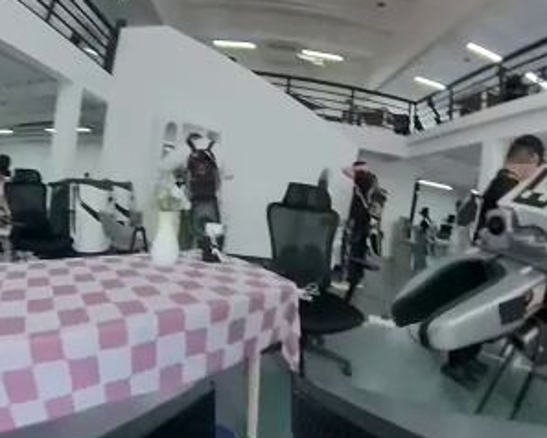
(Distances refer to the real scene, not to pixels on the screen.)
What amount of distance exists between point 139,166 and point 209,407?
4.11 metres

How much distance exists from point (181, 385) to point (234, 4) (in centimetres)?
705.4

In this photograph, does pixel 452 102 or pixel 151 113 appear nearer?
pixel 151 113

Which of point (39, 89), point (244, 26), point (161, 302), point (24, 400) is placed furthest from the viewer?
point (244, 26)

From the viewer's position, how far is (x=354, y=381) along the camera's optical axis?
150.9 cm

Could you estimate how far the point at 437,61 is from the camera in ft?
17.62

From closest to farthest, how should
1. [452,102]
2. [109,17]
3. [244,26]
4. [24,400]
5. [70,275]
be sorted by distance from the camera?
[24,400]
[70,275]
[109,17]
[452,102]
[244,26]

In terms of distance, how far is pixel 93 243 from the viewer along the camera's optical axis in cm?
266.7

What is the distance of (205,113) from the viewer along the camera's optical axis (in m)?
3.80

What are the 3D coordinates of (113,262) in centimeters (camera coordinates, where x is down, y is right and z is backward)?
(15.3, -59.5, -92.5)

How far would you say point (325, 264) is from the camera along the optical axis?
1.86 metres

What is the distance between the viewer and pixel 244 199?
4.02 meters

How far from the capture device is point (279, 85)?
5660mm

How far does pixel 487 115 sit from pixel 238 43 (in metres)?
5.23

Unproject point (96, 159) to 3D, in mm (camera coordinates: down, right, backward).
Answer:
(-1115, -3072, -4328)

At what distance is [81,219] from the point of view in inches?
104.26

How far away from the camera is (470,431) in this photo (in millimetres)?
1052

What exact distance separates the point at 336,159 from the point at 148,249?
2.96m

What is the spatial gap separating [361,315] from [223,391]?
0.88 meters

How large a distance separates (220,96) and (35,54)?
2398 millimetres

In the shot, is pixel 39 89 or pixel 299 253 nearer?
pixel 299 253

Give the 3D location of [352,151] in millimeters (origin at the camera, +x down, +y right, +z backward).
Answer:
(-1057, 1231, -4252)

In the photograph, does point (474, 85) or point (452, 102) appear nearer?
point (474, 85)
